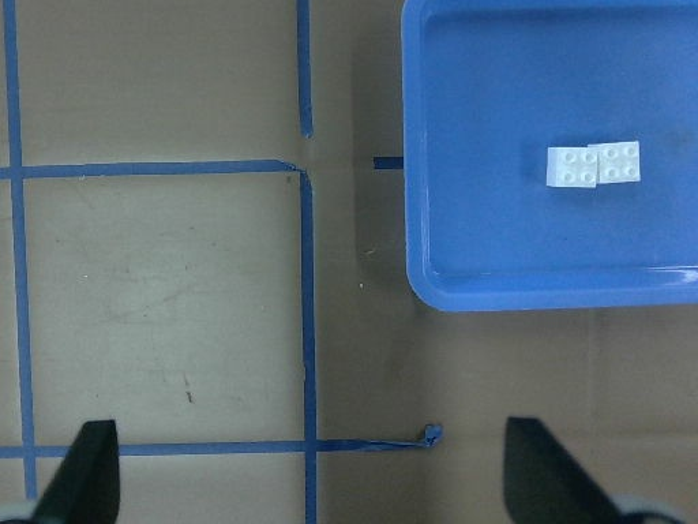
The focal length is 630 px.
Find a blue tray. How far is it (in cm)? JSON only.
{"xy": [526, 60], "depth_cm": 51.9}
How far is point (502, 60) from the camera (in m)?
0.519
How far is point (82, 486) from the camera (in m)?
0.117
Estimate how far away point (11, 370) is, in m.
0.537
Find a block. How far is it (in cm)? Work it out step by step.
Pixel: (571, 165)
Opposite edges: (571, 148), (571, 186)
Size in the image = 186 - 148 = 38 px
True size ≈ 3.0 cm
Depth = focal length · true size / size in the image = 630 · 3.0 / 38 = 49.7 cm
